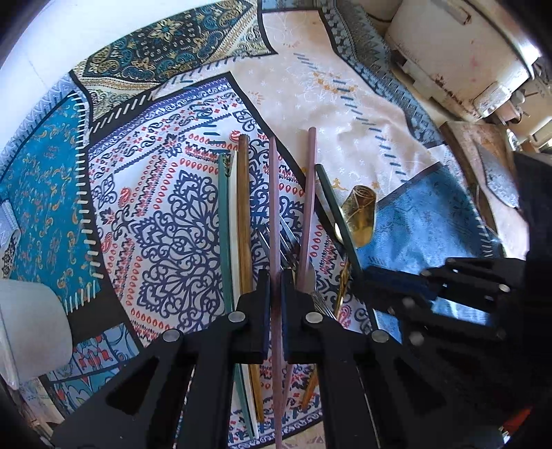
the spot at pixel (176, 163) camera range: 15.0 centimetres
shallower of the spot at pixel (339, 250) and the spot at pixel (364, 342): The spot at pixel (364, 342)
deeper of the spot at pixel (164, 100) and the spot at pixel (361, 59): The spot at pixel (361, 59)
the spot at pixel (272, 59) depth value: 19.6 centimetres
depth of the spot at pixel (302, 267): 13.8 centimetres
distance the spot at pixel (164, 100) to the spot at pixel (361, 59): 27.2 centimetres
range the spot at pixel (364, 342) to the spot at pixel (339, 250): 9.2 centimetres
